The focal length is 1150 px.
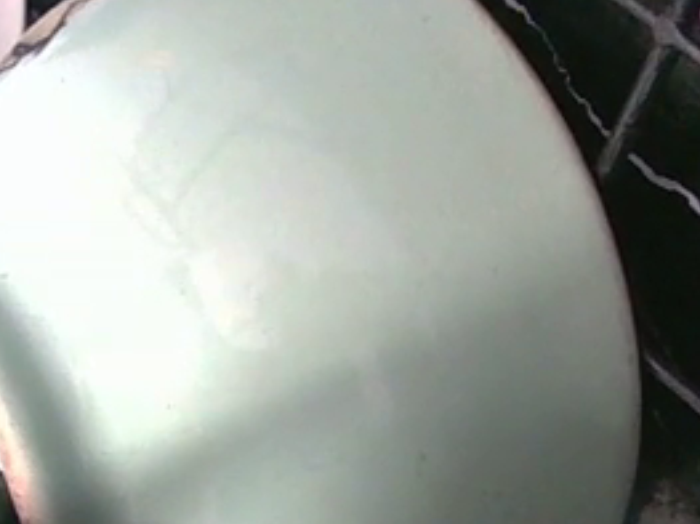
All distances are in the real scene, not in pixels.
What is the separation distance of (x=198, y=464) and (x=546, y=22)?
0.081 meters

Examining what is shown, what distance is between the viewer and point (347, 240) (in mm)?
125

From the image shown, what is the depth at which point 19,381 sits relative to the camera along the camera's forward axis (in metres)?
0.127

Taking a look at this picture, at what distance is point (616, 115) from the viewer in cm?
16.0

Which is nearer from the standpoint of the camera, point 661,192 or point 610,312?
point 610,312

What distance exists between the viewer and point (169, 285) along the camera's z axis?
0.414 ft

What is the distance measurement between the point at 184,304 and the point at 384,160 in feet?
0.089

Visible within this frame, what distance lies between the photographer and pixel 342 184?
0.417 ft

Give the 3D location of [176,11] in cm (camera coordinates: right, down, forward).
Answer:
(-2.0, -2.9, 13.8)

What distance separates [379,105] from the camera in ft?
0.430

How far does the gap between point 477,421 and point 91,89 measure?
0.191 feet

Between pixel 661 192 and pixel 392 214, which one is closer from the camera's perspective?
pixel 392 214

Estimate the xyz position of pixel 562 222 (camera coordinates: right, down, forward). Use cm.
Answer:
(2.4, -0.4, 13.2)

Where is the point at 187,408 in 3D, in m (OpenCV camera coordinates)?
(-0.018, 0.016, 0.125)

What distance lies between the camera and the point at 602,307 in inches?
5.25

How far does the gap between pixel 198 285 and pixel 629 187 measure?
6.8cm

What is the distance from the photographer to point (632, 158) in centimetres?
16.0

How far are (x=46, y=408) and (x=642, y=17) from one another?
89 mm

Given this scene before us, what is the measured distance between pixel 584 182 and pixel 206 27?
0.047 meters

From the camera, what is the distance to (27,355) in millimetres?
129
